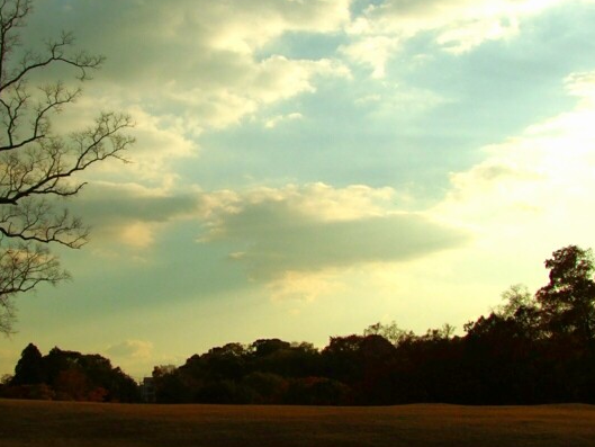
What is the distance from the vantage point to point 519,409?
4039 centimetres

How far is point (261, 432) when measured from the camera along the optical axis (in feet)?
92.7

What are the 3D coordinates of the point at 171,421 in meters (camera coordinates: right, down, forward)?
(-4.29, 6.65, 29.88)

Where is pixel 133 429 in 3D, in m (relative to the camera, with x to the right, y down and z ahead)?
(-5.37, 6.67, 28.68)

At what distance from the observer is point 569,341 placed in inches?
2882

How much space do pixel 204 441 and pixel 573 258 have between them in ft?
194

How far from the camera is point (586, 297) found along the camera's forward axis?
7789cm

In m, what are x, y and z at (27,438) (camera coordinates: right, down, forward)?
(-8.44, 6.70, 27.24)

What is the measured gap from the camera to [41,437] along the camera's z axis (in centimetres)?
2752

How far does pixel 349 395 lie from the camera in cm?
7243

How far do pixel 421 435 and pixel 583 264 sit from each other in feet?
183

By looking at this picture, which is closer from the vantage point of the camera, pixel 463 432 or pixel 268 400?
pixel 463 432

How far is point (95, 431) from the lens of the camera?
28.4 meters

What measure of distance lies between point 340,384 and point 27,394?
90.0 feet

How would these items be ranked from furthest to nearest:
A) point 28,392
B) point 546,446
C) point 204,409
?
1. point 28,392
2. point 204,409
3. point 546,446

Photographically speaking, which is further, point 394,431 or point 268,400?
point 268,400

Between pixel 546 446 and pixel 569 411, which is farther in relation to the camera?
pixel 569 411

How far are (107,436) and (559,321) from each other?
5698 cm

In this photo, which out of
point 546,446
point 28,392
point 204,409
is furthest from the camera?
point 28,392

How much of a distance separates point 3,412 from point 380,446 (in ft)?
44.6

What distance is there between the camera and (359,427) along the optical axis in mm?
29249

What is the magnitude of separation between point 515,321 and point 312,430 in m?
47.3

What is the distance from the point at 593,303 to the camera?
257 ft
